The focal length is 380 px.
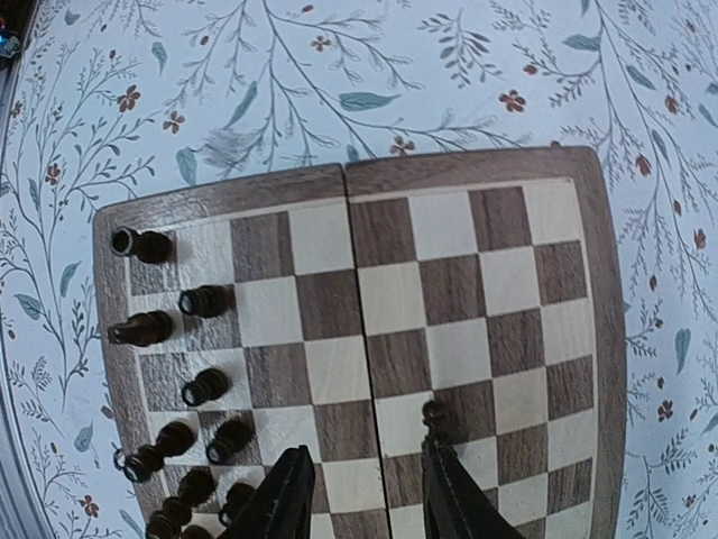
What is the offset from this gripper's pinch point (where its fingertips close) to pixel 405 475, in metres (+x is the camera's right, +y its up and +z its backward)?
(0.021, -0.050, -0.075)

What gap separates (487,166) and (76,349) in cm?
26.7

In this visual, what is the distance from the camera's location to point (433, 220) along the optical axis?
17.7cm

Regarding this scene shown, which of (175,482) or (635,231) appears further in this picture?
(635,231)

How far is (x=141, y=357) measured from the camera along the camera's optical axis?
17.2 cm

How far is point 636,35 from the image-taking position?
21.5 centimetres

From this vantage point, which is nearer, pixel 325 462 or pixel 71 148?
pixel 325 462

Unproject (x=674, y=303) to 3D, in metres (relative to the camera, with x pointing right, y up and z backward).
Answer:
(0.216, -0.025, -0.201)

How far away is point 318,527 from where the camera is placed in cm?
16.6

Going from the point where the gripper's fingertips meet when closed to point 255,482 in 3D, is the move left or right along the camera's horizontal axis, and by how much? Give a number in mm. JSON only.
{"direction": "left", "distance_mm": 55}

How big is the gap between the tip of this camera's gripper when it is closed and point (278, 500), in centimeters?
3.2

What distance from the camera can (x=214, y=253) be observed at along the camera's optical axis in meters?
0.175

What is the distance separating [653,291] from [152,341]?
0.293 metres

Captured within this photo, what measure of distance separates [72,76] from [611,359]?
408 millimetres

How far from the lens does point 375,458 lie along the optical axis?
169mm

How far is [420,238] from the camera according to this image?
176 mm

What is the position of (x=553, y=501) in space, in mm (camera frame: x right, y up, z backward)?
(108, -131, -168)

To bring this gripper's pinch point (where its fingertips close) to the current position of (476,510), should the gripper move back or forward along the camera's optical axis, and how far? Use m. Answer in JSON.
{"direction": "back", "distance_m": 0.032}

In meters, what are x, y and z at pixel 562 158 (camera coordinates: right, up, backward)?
(0.108, 0.058, -0.180)

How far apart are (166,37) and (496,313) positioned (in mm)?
273

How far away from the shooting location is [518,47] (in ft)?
0.693

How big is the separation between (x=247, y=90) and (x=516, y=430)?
24.2 cm

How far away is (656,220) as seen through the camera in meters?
0.204

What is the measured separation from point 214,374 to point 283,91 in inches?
6.34
